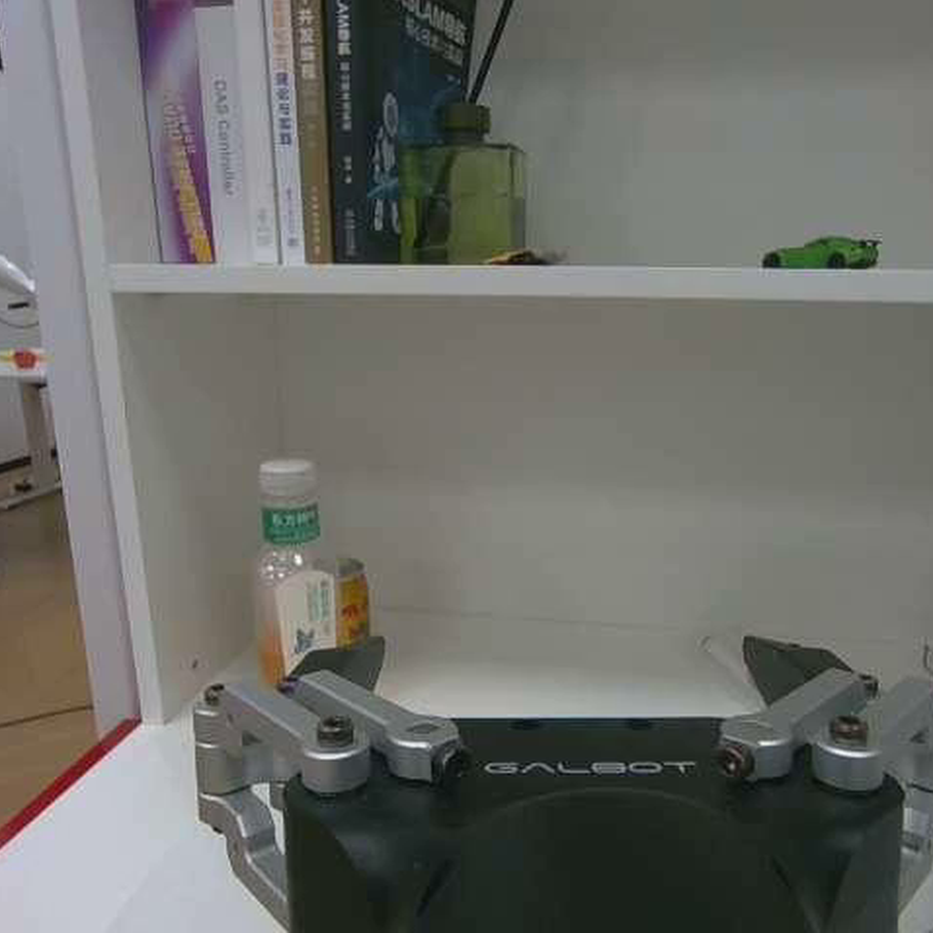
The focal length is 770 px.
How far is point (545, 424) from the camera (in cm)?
73.3
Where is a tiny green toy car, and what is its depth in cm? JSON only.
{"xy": [828, 250], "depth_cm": 54.0}
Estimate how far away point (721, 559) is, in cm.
73.9
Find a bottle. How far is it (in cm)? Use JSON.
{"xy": [465, 186], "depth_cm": 56.8}
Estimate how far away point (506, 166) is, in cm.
55.8
